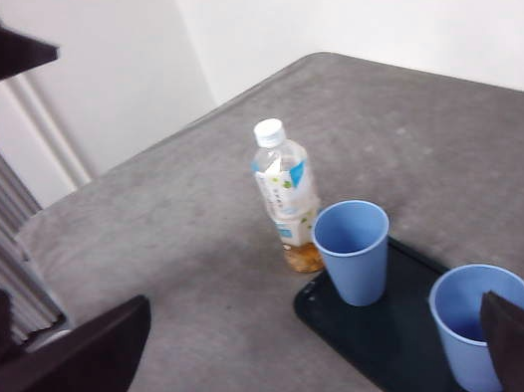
1. Suppose the picture is rotated 180 degrees. Which side of the gripper would the white cap near (268, 131) then be on, right or left?
Options: right | left
right
2. Which side of centre would the tray near (388, 338) appear on in a copy of this photo wrongly mirrored left-to-right once, right or left?
Options: right | left
left
